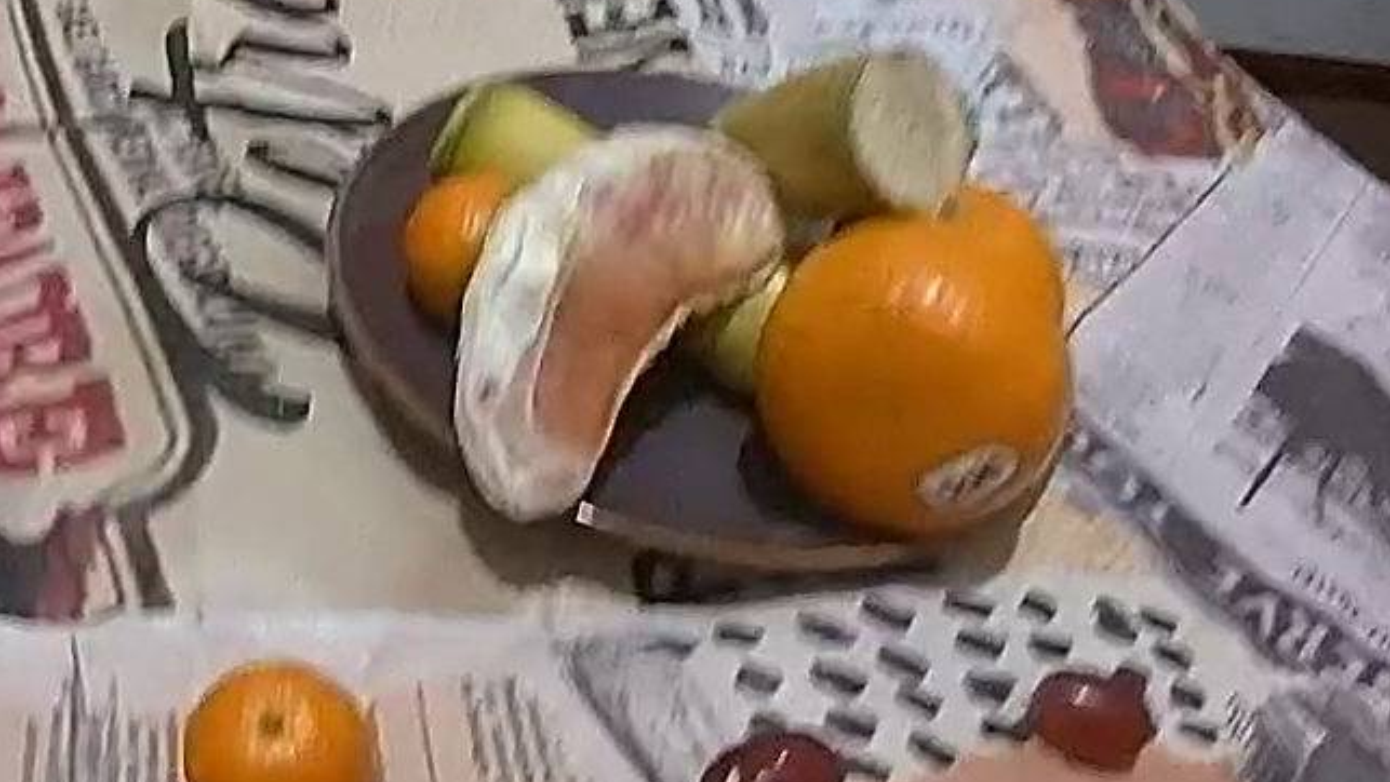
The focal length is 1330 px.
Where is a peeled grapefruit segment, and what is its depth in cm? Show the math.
Pixel: (647, 225)
Opposite edges: (495, 226), (653, 358)
Size in the image = √((653 − 495)² + (358 − 226)²) = 206 px
Actual size ≈ 4.4 cm
Depth = focal length × actual size ÷ size in the image = 1330 × 4.4 ÷ 206 = 28.4 cm
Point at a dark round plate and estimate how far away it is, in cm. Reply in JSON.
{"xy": [684, 478], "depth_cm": 29.8}
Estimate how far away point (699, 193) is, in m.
0.293
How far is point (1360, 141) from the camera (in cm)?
172.3
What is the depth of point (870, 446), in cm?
26.0
